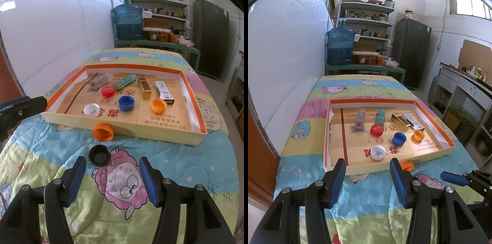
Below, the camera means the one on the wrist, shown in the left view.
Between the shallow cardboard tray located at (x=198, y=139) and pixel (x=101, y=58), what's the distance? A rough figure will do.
52 cm.
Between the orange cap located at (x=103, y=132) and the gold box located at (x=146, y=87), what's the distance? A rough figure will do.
13 cm.
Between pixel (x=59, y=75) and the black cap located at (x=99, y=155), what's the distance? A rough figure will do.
36 cm.
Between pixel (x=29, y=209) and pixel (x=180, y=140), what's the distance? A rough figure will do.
19 cm.
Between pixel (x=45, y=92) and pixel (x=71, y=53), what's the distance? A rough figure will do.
22 cm.
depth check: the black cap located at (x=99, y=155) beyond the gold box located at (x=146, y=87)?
No.
